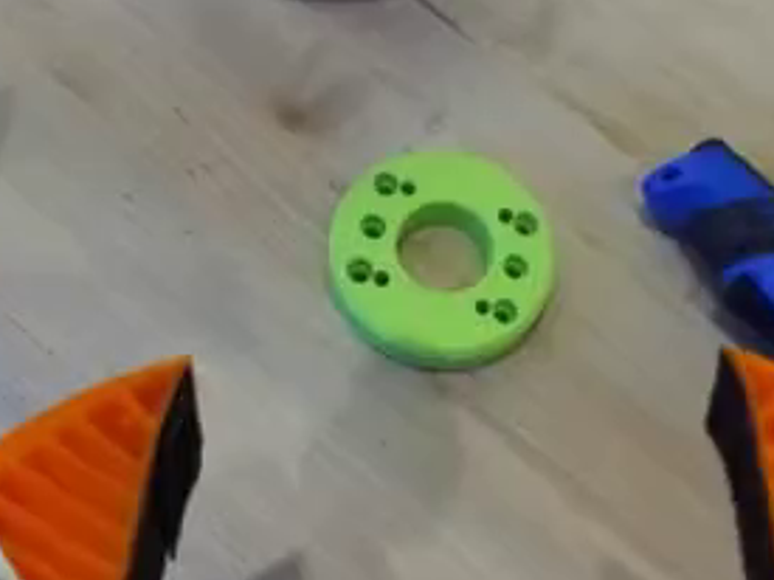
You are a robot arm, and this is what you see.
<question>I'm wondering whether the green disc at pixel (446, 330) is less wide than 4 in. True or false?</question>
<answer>true</answer>
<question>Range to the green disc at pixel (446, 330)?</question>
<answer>38.7 cm</answer>
